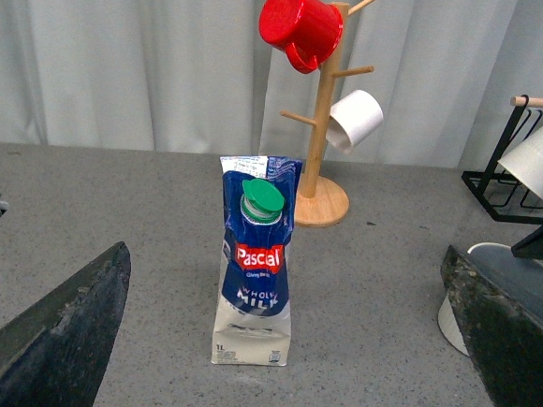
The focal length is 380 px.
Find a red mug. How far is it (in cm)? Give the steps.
Location: (300, 25)
Endpoints: (278, 49), (321, 2)
Size in pixels = √((321 − 278)² + (49 − 2)²) = 64 px
Physical size ≈ 6.6 cm
Distance from the camera = focal length × physical size / size in pixels = 380 × 6.6 / 64 = 39.2 cm
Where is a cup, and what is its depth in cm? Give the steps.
Location: (356, 116)
Endpoints: (329, 140), (374, 98)
Size in pixels = √((374 − 329)² + (140 − 98)²) = 62 px
Physical size ≈ 9.0 cm
Distance from the camera = focal length × physical size / size in pixels = 380 × 9.0 / 62 = 55.2 cm
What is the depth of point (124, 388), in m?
0.340
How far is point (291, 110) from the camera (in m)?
0.647
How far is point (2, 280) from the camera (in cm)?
43.6
